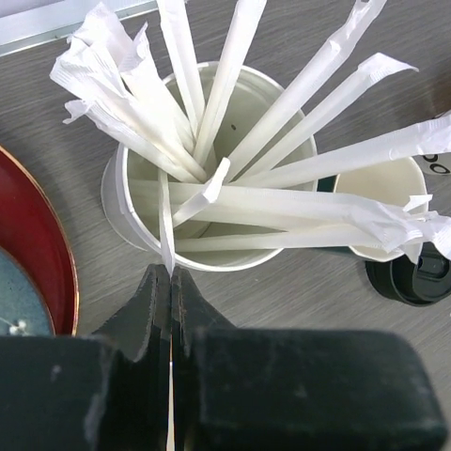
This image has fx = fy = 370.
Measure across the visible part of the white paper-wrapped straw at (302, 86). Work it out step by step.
Actual size: about 1.2 cm
Endpoints: (293, 79), (312, 95)
Size in the image = sqrt((312 - 293)^2 + (95 - 79)^2) = 25 px
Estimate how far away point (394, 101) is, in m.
0.398
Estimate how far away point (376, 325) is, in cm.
39.3
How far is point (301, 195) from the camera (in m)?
0.167
